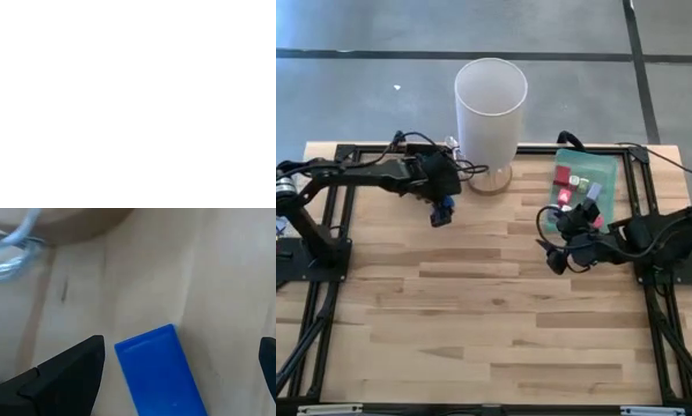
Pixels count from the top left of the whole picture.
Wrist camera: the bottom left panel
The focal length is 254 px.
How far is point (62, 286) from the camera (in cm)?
15.8
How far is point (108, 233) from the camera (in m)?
0.16
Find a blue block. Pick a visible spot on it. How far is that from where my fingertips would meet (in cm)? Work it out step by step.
Where the fingertips would meet: pixel (183, 352), depth: about 11.0 cm
Blue block: pixel (162, 385), depth: about 13.1 cm
Ahead = object depth - fingertip depth = 13.1 - 11.0 = 2.1 cm
Right of the fingertips: about -0.9 cm
Down from the fingertips: about 2.1 cm
Total distance = sqrt(ahead^2 + right^2 + down^2) = sqrt(2.1^2 + (-0.9)^2 + 2.1^2) = 3.1 cm
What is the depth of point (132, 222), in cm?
15.5
